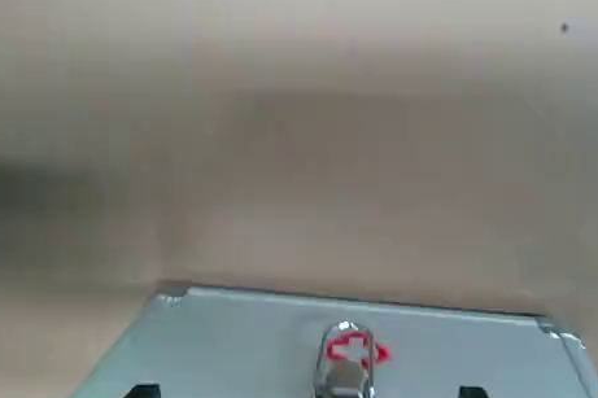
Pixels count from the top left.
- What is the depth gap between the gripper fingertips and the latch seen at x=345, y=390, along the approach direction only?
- 5.8 cm
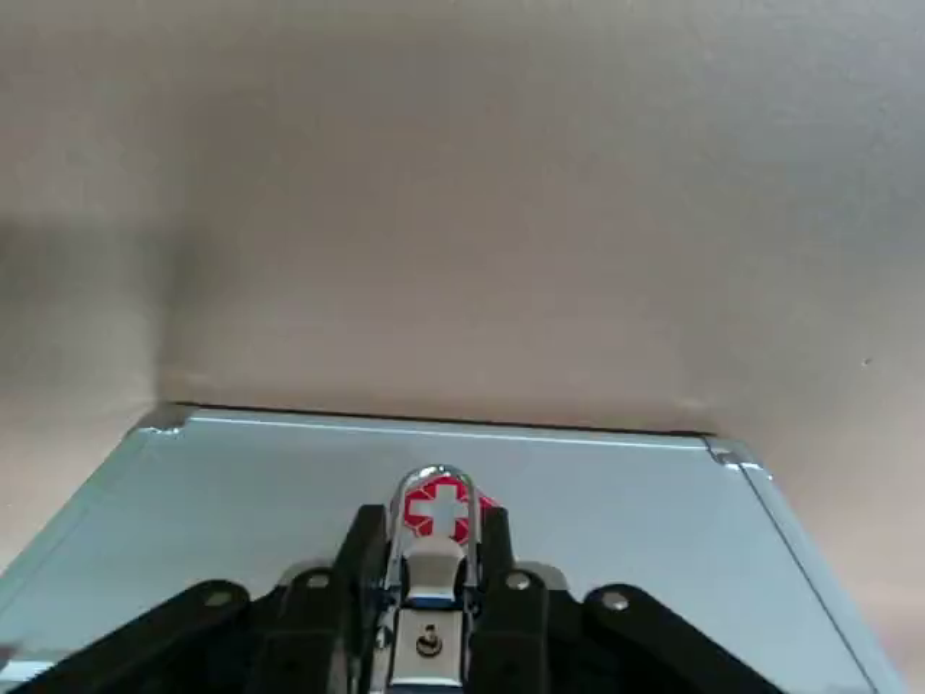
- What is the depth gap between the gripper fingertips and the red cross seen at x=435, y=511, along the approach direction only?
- 2.2 cm
